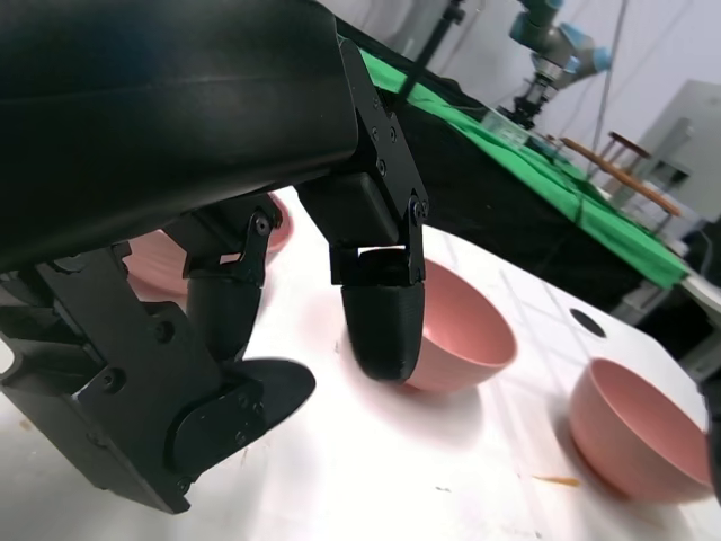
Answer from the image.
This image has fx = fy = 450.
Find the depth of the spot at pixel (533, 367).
The distance between the lens and the spot at pixel (533, 367) is 17 inches.
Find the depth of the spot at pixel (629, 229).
The distance between the lens and the spot at pixel (629, 229) is 44 inches.
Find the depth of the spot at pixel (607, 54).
The distance between the lens and the spot at pixel (607, 54) is 56 inches.
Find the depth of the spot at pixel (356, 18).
The distance between the lens and the spot at pixel (356, 18) is 65 inches.
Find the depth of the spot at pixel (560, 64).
The distance between the lens and the spot at pixel (560, 64) is 50 inches.
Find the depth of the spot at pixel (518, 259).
The distance between the lens and the spot at pixel (518, 259) is 41 inches.
